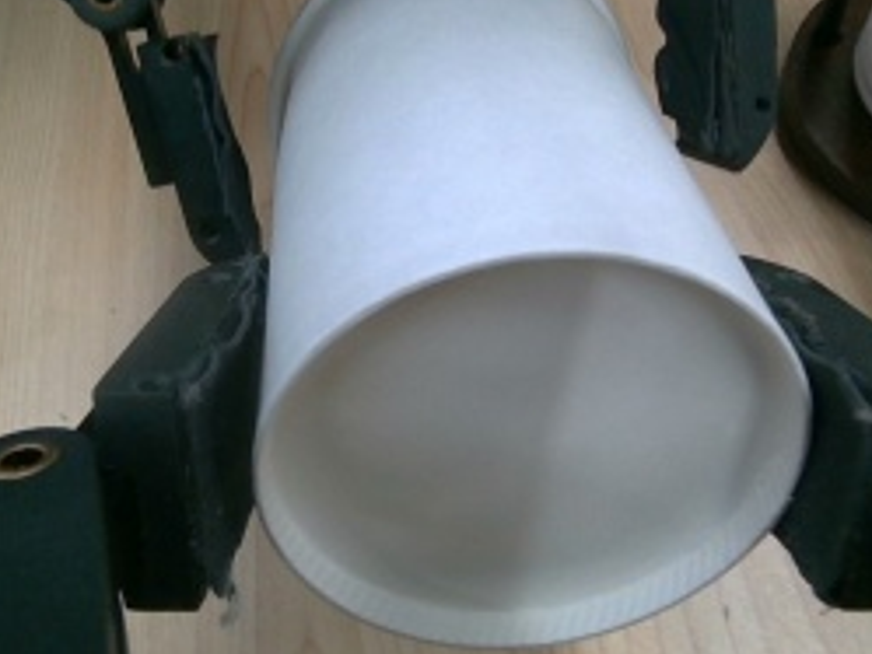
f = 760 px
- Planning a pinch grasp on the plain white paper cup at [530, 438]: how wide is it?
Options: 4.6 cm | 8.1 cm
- 4.6 cm
